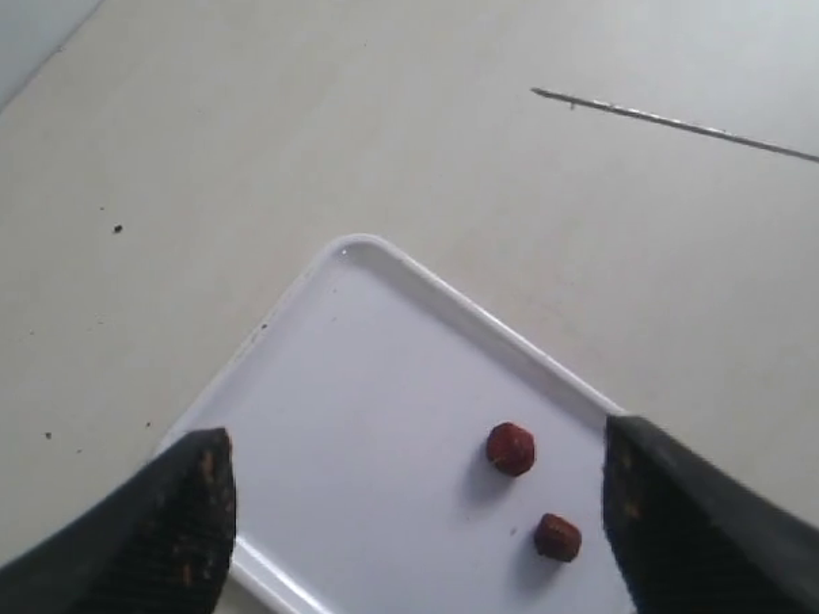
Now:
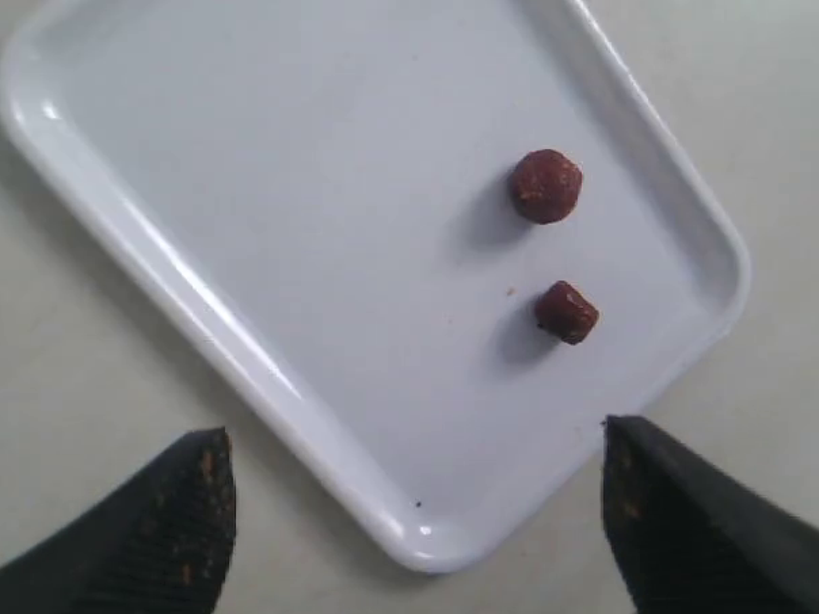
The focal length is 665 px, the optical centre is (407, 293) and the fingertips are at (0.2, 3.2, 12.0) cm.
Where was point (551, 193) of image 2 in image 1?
[512, 454]
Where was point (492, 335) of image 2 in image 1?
[508, 567]
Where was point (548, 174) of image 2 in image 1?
[507, 440]
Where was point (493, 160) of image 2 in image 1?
[472, 438]
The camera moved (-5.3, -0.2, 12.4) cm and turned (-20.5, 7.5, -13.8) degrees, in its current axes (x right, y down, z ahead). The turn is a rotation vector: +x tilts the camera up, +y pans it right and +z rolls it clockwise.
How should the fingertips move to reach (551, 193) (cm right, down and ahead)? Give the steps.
In image 1: (512, 454)
Lens distortion: small
With the camera's turn undone = (512, 454) rotated by (20.5, -7.5, 13.8) degrees = (411, 223)
Shift in x = 411 - 551 = -140 px
Pixels from centre = 411 - 407 = 4 px
Depth = (focal length × move right - pixels from centre × move ahead) / shift = (665 × (-5.3) - 4 × 12.4) / (-140) = (-3524.5 - 49.6) / (-140) = -3574.1 / (-140) = 25.5 cm
Right of the camera = (x - centre x) × depth / focal length = (551 - 407) × 25.5 / 665 = 5.5 cm
Down from the camera = (y - centre y) × depth / focal length = (193 - 293) × 25.5 / 665 = -3.8 cm
Offset = (right, down, depth) - fingertips = (5.5, -3.8, 25.5) - (0.2, 3.2, 12.0) = (5.3, -7.0, 13.5) cm
Between the fingers? no
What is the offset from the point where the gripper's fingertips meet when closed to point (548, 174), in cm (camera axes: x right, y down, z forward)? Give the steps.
In image 1: (507, 440)
Lens distortion: small
With the camera's turn undone = (507, 440) rotated by (20.5, -7.5, 13.8) degrees = (410, 210)
Shift in x = 410 - 548 = -138 px
Pixels from centre = 410 - 407 = 3 px
Depth = (focal length × move right - pixels from centre × move ahead) / shift = (665 × (-5.3) - 3 × 12.4) / (-138) = (-3524.5 - 37.2) / (-138) = -3561.7 / (-138) = 25.8 cm
Right of the camera = (x - centre x) × depth / focal length = (548 - 407) × 25.8 / 665 = 5.5 cm
Down from the camera = (y - centre y) × depth / focal length = (174 - 293) × 25.8 / 665 = -4.6 cm
Offset = (right, down, depth) - fingertips = (5.5, -4.6, 25.8) - (0.2, 3.2, 12.0) = (5.3, -7.8, 13.8) cm
Between the fingers? no
